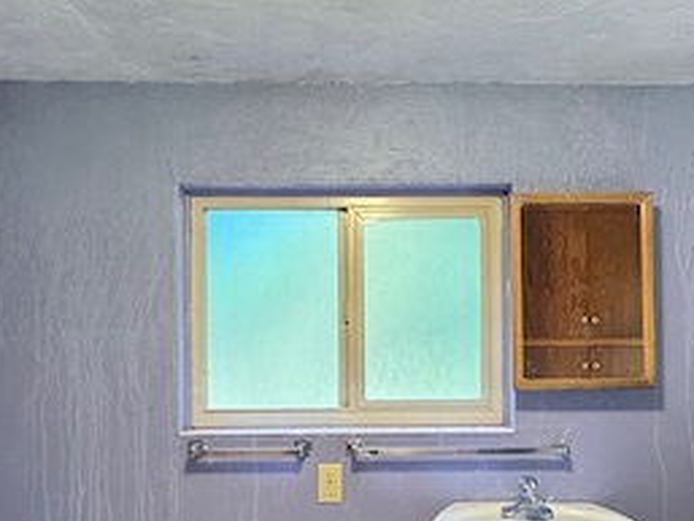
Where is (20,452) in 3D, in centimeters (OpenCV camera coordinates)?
(-89, 55, 225)

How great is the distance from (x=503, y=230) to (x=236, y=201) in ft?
2.58

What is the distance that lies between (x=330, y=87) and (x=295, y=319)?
67cm

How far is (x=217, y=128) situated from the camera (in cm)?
234

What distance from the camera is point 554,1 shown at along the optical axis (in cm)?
174

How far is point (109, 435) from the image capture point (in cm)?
224

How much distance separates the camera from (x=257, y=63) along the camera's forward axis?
7.18 ft

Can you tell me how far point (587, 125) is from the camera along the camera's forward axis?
224cm

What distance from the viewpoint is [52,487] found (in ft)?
7.31

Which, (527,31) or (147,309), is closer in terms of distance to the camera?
(527,31)

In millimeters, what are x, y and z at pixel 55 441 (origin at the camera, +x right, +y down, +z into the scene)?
(-794, 516, 2250)

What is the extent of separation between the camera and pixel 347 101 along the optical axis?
232 cm

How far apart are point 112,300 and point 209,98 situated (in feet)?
2.05

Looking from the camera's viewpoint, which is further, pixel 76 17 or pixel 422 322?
pixel 422 322

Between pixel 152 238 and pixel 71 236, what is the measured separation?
219 millimetres

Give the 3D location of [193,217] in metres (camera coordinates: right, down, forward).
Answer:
(-0.43, -0.11, 2.40)

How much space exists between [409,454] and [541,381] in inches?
16.6

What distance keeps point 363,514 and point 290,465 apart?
247mm

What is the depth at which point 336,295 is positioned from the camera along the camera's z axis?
2.36m

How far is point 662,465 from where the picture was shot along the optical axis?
208 centimetres

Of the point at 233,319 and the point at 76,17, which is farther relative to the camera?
the point at 233,319
